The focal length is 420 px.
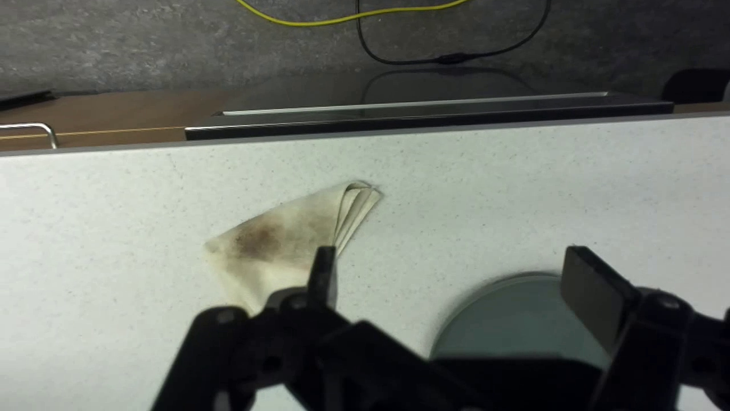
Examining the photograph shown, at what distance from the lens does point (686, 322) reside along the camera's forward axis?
0.107 m

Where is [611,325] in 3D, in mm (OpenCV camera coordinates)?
(75, 36, 129)

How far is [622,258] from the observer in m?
0.510

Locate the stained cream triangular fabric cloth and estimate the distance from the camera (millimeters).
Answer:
(285, 235), 461 millimeters

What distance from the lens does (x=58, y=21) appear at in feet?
3.884

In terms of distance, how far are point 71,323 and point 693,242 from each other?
29.83 inches

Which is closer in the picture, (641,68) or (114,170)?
(114,170)

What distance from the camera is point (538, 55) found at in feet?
4.142

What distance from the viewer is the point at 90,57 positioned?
1.225 meters

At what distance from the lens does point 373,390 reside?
3.22 inches

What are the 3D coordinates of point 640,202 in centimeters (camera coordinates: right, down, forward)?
(31.6, -0.4, 48.3)

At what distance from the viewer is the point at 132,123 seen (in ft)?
2.196

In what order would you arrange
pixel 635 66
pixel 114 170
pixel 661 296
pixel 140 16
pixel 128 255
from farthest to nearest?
pixel 635 66 → pixel 140 16 → pixel 128 255 → pixel 114 170 → pixel 661 296

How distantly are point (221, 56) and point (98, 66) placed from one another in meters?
0.363

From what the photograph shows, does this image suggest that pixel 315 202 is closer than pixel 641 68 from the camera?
Yes

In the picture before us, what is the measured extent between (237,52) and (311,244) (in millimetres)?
975

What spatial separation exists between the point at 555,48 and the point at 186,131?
1.160 metres

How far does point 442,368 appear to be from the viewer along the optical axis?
0.296ft
